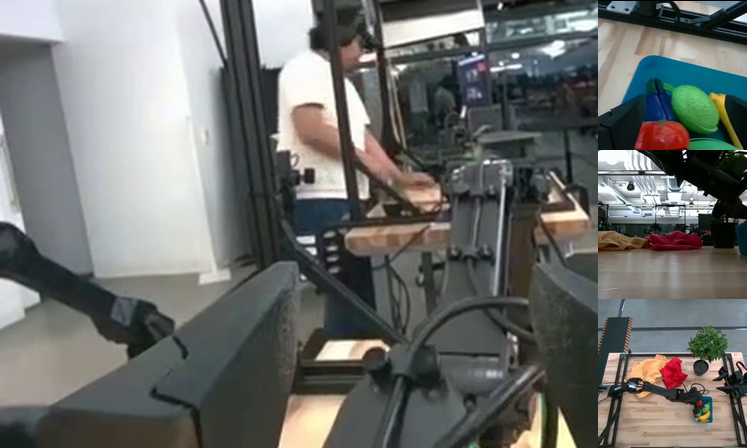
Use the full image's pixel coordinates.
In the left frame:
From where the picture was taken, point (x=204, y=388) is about 0.07 metres away.
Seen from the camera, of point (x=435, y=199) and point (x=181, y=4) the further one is point (x=181, y=4).
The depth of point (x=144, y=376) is 0.07 metres.
